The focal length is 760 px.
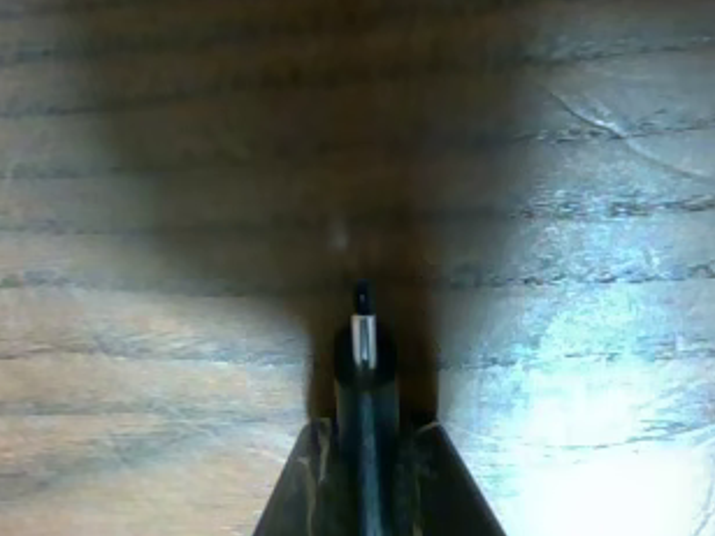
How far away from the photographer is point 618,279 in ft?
0.25

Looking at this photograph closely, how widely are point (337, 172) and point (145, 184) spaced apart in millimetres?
19

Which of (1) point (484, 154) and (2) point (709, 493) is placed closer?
(1) point (484, 154)

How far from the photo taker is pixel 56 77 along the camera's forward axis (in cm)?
6.7

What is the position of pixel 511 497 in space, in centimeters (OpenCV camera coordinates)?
(2.0, 3.0, 10.2)

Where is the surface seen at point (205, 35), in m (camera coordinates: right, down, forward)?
(-0.013, -0.020, 0.063)

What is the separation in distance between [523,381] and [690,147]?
0.03 metres

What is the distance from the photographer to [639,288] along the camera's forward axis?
77 millimetres

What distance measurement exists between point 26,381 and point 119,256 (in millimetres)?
27

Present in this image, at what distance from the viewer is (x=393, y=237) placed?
0.08 meters

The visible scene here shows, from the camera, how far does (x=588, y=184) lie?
70 millimetres

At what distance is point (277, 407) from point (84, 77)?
0.05 m

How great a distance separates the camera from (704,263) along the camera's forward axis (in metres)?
0.07

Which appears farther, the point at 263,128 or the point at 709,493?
the point at 709,493

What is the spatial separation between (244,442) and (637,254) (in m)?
0.06

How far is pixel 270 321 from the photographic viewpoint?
85mm

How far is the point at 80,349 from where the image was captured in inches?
3.57

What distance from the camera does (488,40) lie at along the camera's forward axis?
0.06 metres

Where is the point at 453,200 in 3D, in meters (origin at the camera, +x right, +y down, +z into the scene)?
(0.009, -0.007, 0.072)

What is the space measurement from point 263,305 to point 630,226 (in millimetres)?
39

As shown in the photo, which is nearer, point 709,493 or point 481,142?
point 481,142
